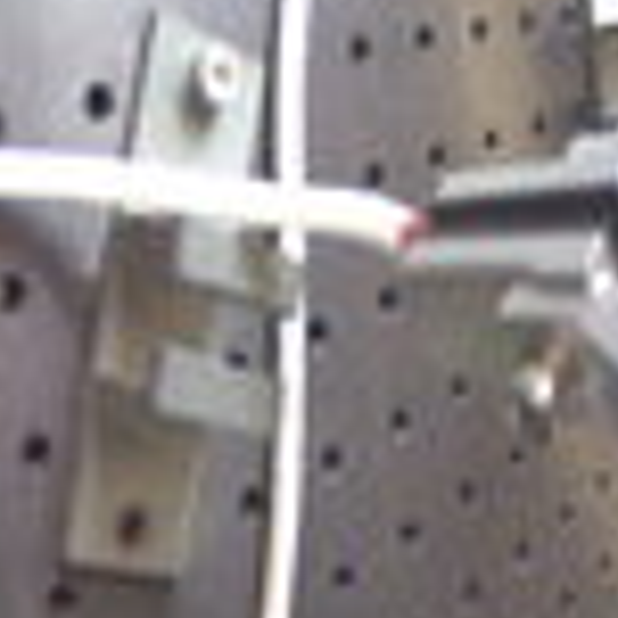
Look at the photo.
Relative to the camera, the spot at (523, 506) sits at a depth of 25.5 cm.
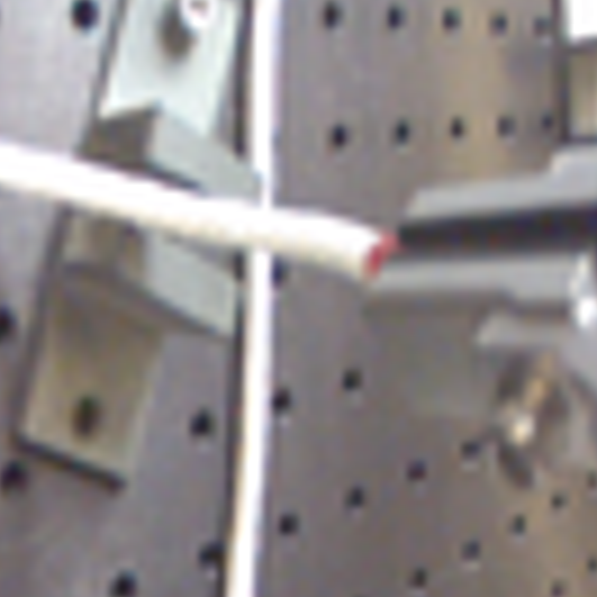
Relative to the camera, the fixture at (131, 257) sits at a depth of 17.0 cm.
